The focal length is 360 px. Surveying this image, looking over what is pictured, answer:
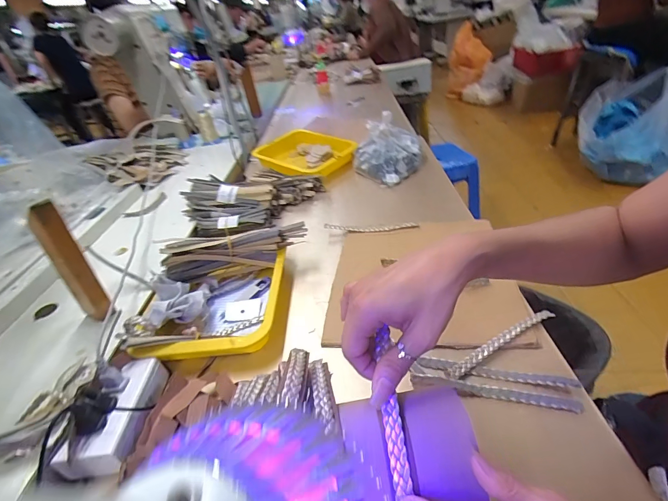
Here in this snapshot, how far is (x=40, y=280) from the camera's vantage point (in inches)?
23.48

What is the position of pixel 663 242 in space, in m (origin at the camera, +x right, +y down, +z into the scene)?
(0.283, -0.007, 0.307)

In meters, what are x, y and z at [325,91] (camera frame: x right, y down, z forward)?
(-0.042, -0.736, 1.656)

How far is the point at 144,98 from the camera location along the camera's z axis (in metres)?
1.243

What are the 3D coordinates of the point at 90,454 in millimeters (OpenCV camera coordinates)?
(-241, 202, 354)

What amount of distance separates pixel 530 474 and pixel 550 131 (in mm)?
2655

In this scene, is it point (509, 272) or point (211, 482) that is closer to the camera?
point (211, 482)

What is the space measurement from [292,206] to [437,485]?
2.008 ft

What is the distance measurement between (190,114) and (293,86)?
0.777 m

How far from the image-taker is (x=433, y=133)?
2.749 m

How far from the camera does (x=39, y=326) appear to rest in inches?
21.06

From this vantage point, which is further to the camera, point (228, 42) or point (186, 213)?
point (228, 42)

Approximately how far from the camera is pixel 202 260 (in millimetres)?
556

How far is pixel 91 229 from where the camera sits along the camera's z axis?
2.475 feet

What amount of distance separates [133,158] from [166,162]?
0.270 ft

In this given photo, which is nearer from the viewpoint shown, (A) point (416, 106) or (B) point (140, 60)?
(B) point (140, 60)

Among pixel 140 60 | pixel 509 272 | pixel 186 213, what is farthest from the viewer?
pixel 140 60

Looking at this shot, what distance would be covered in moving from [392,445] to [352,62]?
2.463 meters

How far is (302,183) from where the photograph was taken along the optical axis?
0.788 m

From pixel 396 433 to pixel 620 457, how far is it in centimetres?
24.0

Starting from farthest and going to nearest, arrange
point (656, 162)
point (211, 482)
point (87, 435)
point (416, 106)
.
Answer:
point (416, 106)
point (656, 162)
point (87, 435)
point (211, 482)

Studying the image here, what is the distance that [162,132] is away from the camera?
1242 mm

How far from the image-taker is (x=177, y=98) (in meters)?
1.253
